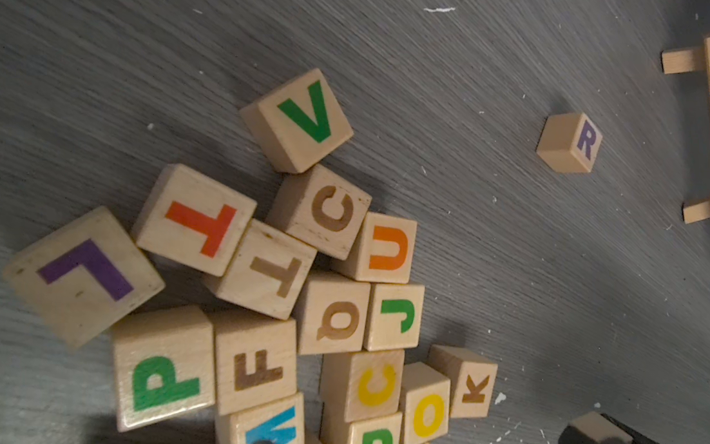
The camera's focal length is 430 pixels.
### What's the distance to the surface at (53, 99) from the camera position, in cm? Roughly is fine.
17 cm

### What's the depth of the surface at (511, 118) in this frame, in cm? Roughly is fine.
28 cm

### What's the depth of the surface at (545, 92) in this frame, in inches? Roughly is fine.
12 in

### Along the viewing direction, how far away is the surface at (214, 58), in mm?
188 mm

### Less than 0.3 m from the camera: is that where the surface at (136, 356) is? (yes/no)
Yes

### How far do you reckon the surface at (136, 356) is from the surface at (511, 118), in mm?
240 mm

